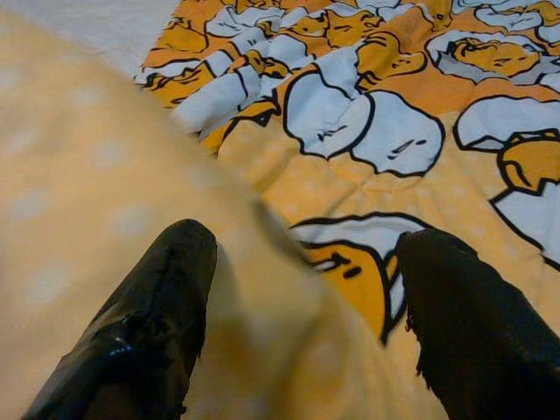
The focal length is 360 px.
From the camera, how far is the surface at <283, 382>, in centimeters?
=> approximately 11.4 centimeters
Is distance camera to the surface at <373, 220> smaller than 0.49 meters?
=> yes
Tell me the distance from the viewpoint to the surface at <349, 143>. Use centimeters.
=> approximately 34.6 centimeters
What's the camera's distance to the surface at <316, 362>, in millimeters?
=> approximately 124 millimeters
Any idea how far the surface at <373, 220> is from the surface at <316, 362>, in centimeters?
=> approximately 16.4 centimeters
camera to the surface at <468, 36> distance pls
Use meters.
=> approximately 0.569 meters
